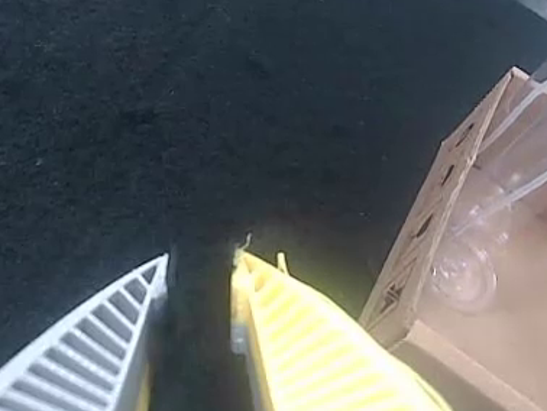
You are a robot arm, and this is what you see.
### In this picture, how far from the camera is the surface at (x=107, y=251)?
Somewhere near 22.6 cm.

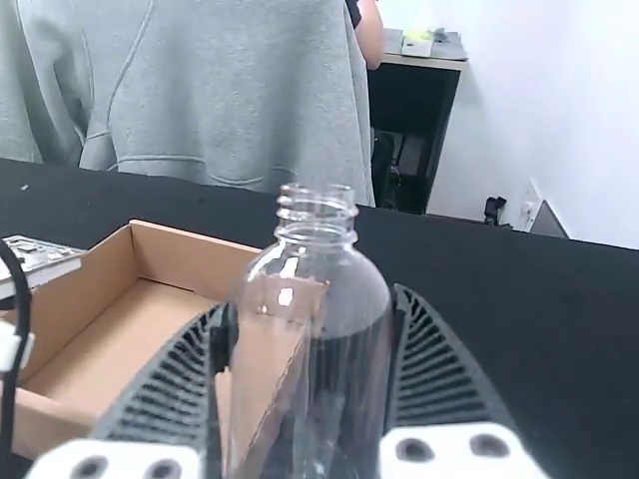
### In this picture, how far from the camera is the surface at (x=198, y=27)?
Somewhere near 43.7 cm.

